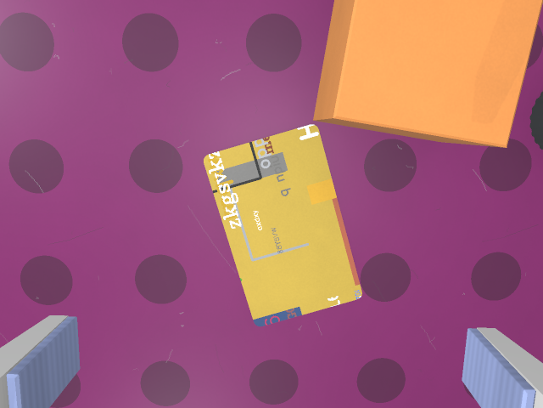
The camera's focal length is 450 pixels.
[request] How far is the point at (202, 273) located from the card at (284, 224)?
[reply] 45 millimeters
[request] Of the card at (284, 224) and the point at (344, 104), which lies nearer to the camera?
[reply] the point at (344, 104)
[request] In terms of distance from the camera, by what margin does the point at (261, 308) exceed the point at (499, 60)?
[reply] 73 millimeters
